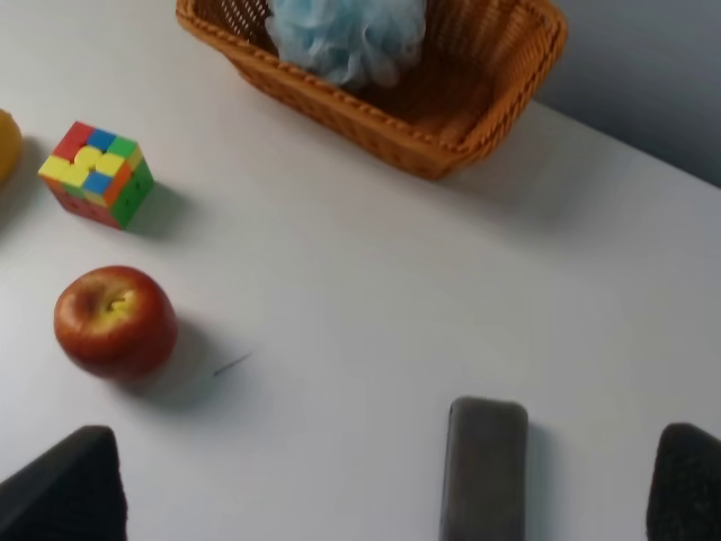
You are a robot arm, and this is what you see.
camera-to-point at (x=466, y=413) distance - 46.5 cm.
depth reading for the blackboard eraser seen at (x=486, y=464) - 45.0 cm.
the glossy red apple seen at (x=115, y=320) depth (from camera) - 44.5 cm.
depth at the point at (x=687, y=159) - 65.7 cm.
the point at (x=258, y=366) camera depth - 50.5 cm.
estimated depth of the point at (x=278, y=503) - 46.1 cm.
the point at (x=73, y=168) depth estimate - 51.4 cm.
